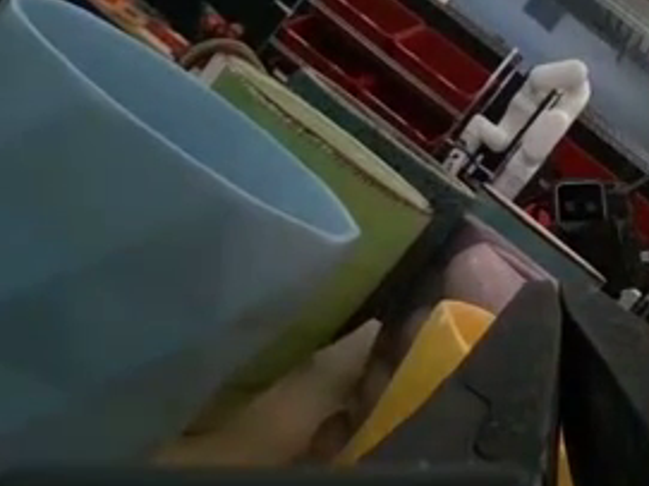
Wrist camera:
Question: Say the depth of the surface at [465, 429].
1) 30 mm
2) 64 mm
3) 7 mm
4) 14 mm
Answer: 2

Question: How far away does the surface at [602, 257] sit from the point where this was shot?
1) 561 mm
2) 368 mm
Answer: 1

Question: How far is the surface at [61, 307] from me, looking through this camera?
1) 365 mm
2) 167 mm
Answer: 2

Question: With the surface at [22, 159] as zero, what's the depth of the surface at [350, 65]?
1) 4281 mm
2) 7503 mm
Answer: 1

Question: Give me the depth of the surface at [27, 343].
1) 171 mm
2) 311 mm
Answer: 1

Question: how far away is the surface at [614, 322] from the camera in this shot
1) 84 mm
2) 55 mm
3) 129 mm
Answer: 1

